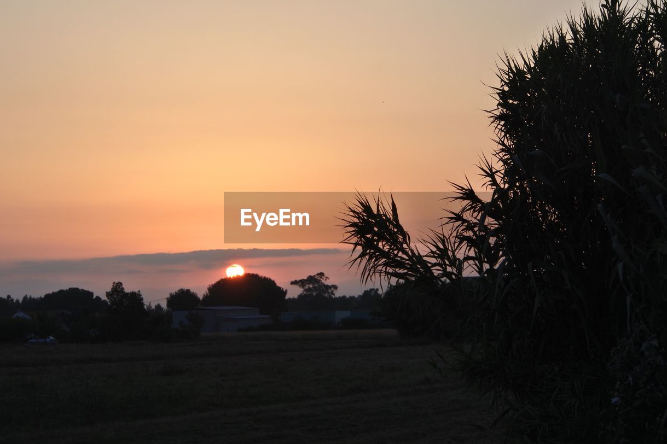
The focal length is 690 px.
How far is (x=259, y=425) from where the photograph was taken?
1535 centimetres

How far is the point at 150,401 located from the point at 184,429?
17.2 ft

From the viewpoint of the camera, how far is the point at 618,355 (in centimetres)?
744

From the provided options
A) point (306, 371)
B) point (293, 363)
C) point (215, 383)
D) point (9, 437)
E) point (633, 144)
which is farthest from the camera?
point (293, 363)

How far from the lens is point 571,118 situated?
8871mm

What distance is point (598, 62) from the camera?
360 inches

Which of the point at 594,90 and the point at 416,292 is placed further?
the point at 416,292

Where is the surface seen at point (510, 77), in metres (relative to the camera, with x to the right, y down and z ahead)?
(2.56, -2.09, 10.04)

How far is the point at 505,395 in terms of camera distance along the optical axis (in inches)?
389

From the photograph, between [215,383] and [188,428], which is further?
[215,383]

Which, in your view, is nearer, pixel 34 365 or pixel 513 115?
pixel 513 115

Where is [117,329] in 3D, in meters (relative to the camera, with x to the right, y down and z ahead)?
(-20.38, 10.19, 65.37)

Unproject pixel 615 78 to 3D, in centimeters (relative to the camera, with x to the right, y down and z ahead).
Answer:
(359, -183, 885)

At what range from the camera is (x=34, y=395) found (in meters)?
19.6

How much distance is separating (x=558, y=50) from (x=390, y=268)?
3967 mm

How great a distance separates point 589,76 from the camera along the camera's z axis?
890 centimetres

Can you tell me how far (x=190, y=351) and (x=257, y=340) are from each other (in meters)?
16.3

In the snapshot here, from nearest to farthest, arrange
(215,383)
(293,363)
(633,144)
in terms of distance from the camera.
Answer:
(633,144), (215,383), (293,363)

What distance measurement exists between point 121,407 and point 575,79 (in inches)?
586

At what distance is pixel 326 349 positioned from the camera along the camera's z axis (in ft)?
168

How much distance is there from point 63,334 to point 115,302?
5.54 m

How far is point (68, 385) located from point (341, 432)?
1122cm

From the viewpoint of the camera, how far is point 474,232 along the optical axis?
399 inches
